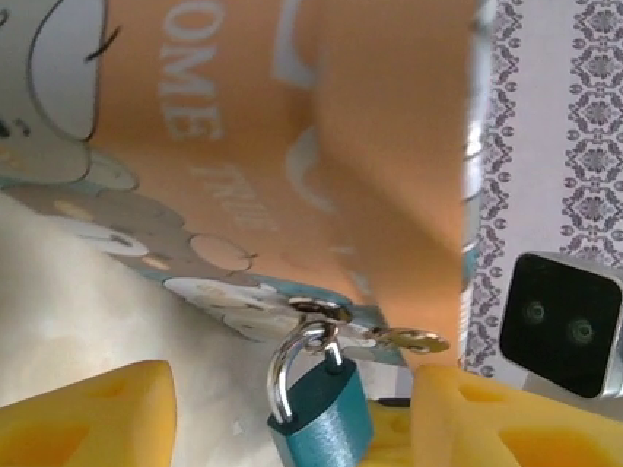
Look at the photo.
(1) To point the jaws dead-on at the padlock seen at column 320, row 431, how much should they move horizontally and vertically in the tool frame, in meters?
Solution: Right: 0.006m, down: 0.033m.
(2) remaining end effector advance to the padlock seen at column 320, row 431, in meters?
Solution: Around 0.021m.
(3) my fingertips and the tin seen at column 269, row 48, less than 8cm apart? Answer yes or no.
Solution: Yes.
